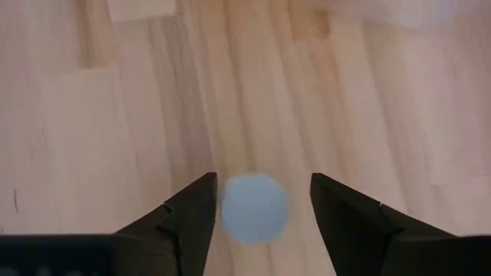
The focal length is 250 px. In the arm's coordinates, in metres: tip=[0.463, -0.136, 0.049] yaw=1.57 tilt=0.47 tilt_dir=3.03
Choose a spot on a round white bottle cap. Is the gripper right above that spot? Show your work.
Round white bottle cap: pixel (255, 207)
Going straight down, the gripper lands at: (267, 181)
Offset right in the picture ≈ -0.007 m
Offset up in the picture ≈ -0.010 m
Picture right, in the arm's axes = (cos(yaw), sin(yaw)) = (cos(1.57), sin(1.57)) = (0.001, 1.000)
Picture up, in the arm's axes = (-sin(yaw), cos(yaw)) = (-1.000, 0.001)
Move = offset right * picture right + offset up * picture up = -0.007 * (0.001, 1.000) + (-0.010) * (-1.000, 0.001) = (0.010, -0.007) m
Target = tip + move = (0.463, -0.136) + (0.010, -0.007) = (0.473, -0.143) m
Length of the move = sqrt(0.010^2 + (-0.007)^2) = 0.012 m
Lined up (within 0.02 m)? 0.012 < 0.02, so yes
